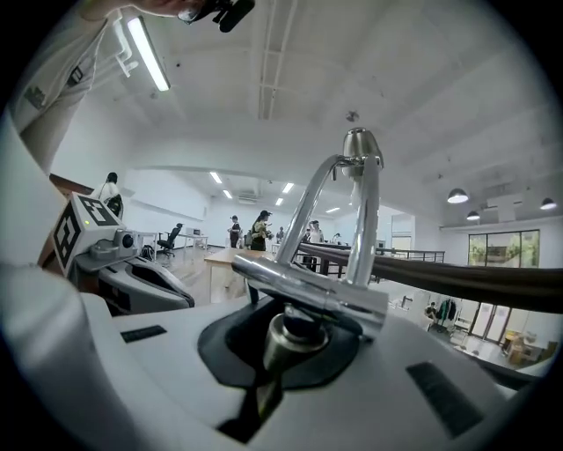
Along the viewing direction, how far away is the spot at pixel 218,246? Give it in meters. Tell me briefly.
6.06 m or so.
Where along the depth axis is the spot at pixel 178,136, counting from the camera? Give it in meters. Tell me briefly.
That's 2.13 m.
How far away from the viewer does the spot at pixel 212,246 sit? Give it in meters. Tell me briefly.
Maybe 6.02 m.
If you stretched a string from the spot at pixel 236,163 straight to the spot at pixel 290,116, how long would it be? Give it in meters. Tell me briefly.
Roughly 1.58 m in a straight line.
Is the spot at pixel 290,116 more than 4 m from where the picture was taken?
no
So how far away from us is the spot at pixel 244,131 in this picture? Give it in meters. Tell me briefly.
Maybe 2.39 m.
What's the distance to the spot at pixel 236,163 from the camera position? Give it in meters. Tell me briefly.
The camera is 2.38 m from the spot at pixel 236,163.
Range to the spot at pixel 186,282? Give it in meters. Tell me briefly.
Approximately 2.24 m.
